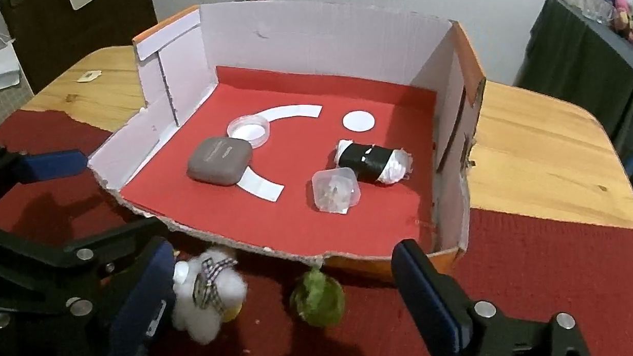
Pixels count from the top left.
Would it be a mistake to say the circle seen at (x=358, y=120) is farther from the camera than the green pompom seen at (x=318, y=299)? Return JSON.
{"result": "no"}

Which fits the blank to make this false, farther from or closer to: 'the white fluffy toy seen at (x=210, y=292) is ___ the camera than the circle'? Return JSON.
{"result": "farther from"}

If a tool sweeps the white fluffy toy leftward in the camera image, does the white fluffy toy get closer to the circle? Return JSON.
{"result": "no"}

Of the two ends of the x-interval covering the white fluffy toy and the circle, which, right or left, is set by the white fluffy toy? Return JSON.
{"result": "left"}

